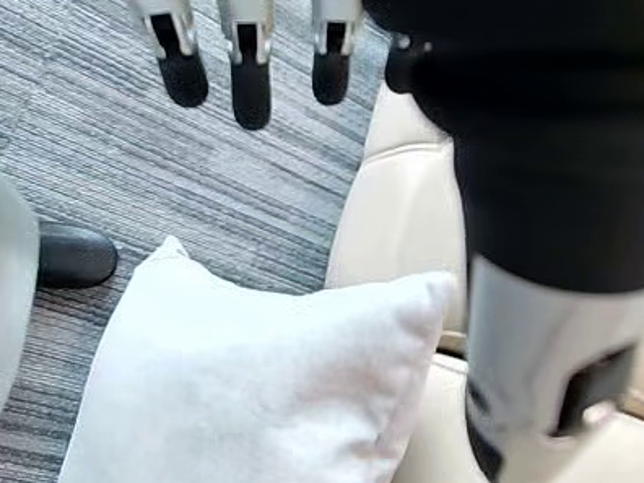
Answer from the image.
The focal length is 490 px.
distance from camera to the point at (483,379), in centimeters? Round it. The depth is 8 cm.
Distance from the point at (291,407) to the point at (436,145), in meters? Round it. Close to 0.31 m.
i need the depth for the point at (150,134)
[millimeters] The camera is 583 mm from the point at (150,134).
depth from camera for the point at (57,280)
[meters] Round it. It's about 0.52 m away.
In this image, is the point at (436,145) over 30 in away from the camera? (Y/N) N
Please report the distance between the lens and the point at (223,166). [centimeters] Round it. It's roughly 62 cm from the lens.
